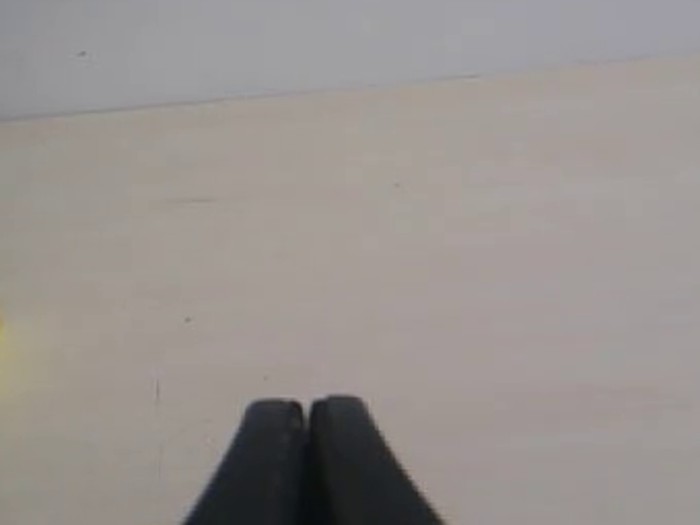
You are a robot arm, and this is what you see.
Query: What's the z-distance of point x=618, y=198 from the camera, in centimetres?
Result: 52.8 centimetres
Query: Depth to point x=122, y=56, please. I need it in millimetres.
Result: 647 millimetres
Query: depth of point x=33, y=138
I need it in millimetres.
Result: 635 millimetres
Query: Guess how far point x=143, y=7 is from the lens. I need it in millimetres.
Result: 631 millimetres
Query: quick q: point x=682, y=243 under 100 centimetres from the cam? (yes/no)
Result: yes
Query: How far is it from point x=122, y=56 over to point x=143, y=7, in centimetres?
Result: 3.7 centimetres
